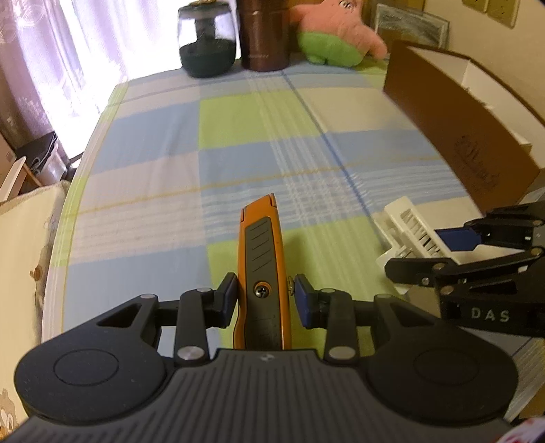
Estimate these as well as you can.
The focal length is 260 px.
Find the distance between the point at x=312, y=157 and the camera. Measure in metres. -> 0.327 m
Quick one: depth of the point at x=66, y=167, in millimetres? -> 1384 mm
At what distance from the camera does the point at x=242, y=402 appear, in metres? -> 0.045 m
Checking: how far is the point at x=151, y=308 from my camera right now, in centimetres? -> 8.3 cm
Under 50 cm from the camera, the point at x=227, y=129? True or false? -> True
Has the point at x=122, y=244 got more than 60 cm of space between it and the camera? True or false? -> False
